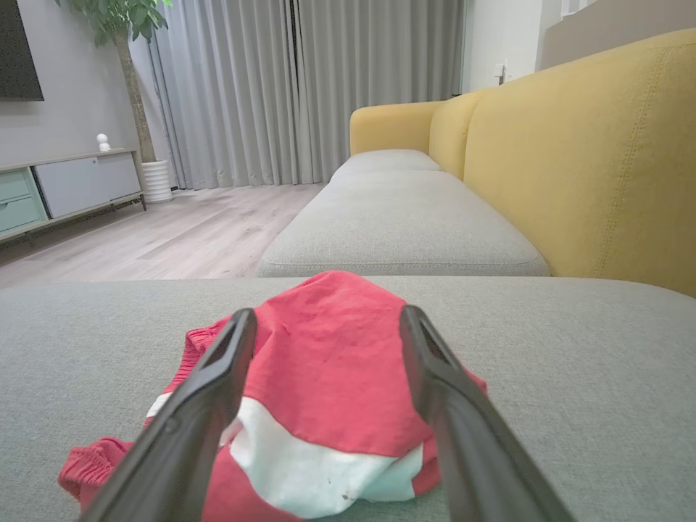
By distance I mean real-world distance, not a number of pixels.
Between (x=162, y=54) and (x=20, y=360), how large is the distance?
4.135 m

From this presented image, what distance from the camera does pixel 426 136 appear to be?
270.8 centimetres

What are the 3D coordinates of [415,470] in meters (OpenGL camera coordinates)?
(0.035, -0.108, -0.178)

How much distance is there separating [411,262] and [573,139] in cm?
35.2

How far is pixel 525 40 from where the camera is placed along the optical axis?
1.750 m

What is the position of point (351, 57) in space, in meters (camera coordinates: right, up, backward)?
(0.030, 1.867, -3.433)

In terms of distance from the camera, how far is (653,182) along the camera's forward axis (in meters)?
0.526

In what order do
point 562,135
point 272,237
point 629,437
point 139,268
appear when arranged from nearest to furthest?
point 629,437
point 562,135
point 139,268
point 272,237

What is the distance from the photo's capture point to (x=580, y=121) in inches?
25.13

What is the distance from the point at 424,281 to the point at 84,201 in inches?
103.16

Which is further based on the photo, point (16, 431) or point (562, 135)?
point (562, 135)

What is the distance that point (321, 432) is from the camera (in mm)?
189

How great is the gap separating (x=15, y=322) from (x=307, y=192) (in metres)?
3.028

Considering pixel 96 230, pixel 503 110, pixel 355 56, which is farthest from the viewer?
pixel 355 56

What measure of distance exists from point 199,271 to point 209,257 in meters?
0.183

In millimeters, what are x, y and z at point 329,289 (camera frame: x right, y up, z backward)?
(-13, -20, -246)

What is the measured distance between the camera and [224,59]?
3511mm

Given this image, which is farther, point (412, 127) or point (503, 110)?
point (412, 127)

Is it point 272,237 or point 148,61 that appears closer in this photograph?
point 272,237

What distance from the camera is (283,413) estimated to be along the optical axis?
0.186 metres

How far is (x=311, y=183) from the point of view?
3.766 meters

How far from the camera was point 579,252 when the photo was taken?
61.8 centimetres

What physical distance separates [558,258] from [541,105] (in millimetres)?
368
